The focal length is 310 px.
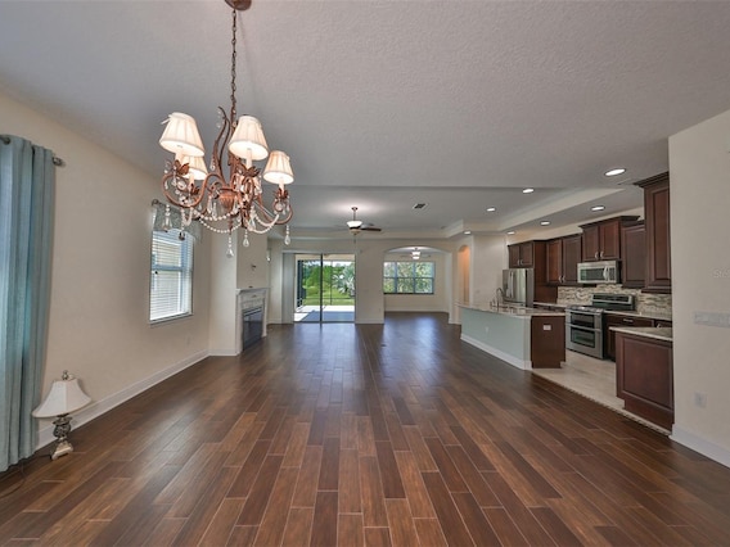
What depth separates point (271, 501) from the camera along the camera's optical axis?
6.17 ft

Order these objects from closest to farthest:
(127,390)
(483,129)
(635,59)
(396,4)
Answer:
(396,4) < (635,59) < (483,129) < (127,390)

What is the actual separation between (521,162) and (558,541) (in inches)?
126

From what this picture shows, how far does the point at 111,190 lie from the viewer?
9.94 feet

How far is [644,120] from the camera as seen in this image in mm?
2592

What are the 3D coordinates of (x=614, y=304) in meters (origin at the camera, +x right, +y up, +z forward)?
(4.29, -0.54, 5.63)

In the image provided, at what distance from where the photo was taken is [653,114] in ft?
8.25

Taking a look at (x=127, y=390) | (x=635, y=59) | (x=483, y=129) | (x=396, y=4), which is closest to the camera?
(x=396, y=4)

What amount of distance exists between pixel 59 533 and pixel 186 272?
11.5ft

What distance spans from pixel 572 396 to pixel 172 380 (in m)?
5.01

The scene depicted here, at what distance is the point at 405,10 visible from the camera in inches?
59.4

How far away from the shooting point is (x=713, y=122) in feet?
8.49

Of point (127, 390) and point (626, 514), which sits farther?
point (127, 390)

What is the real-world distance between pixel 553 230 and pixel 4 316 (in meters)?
9.01

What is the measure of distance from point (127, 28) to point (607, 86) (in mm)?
2893

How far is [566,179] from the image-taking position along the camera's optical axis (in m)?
3.95

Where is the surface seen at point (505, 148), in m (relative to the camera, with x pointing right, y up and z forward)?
(1.33, 1.21, 3.07)

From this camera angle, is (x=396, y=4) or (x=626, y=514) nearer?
(x=396, y=4)

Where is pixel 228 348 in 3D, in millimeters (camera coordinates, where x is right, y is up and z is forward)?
(-2453, -1330, 5335)

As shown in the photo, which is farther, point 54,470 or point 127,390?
point 127,390

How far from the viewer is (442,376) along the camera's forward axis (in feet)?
14.6

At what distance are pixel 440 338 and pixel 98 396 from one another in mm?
6336

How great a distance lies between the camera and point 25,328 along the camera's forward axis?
2.07 metres
